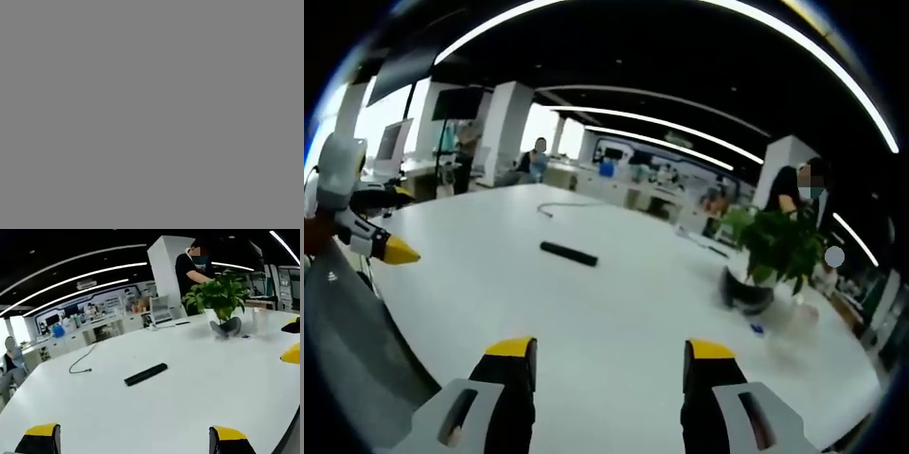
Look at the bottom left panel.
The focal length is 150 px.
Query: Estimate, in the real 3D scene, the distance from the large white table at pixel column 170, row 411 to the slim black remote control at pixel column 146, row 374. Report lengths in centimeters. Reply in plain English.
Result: Close to 18.4 centimeters.
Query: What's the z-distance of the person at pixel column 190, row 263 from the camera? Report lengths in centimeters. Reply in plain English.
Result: It's about 136.5 centimeters away.
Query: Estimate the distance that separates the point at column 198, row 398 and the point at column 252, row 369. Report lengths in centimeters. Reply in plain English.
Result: About 20.4 centimeters.
